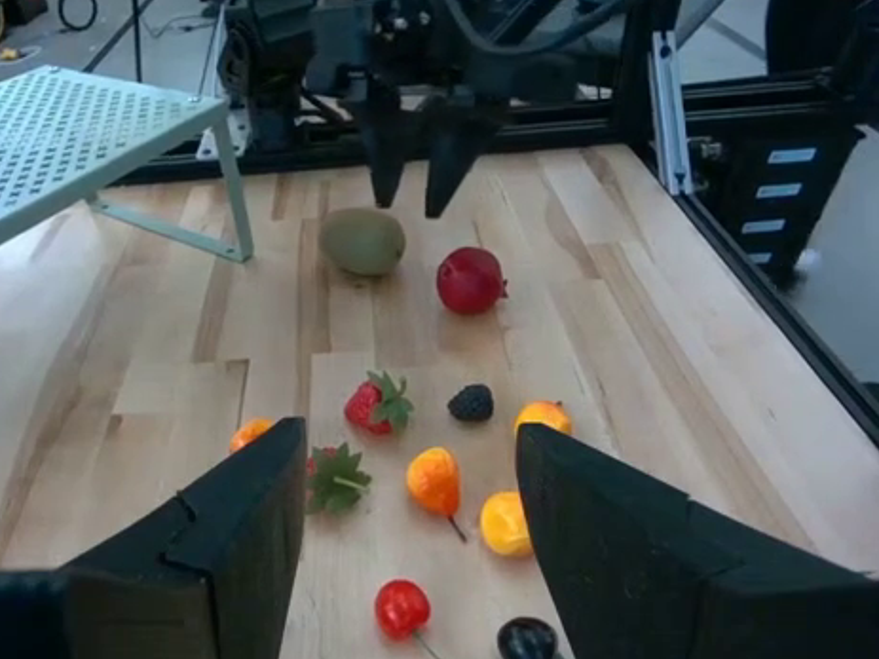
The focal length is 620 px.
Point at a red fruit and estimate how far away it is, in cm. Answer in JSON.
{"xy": [471, 285], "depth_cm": 42.4}
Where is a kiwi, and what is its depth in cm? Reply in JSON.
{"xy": [361, 240], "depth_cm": 46.6}
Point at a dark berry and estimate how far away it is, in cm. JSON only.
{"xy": [471, 407], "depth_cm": 36.4}
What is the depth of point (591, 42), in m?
0.686
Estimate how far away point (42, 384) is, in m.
0.428
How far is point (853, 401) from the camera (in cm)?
35.8
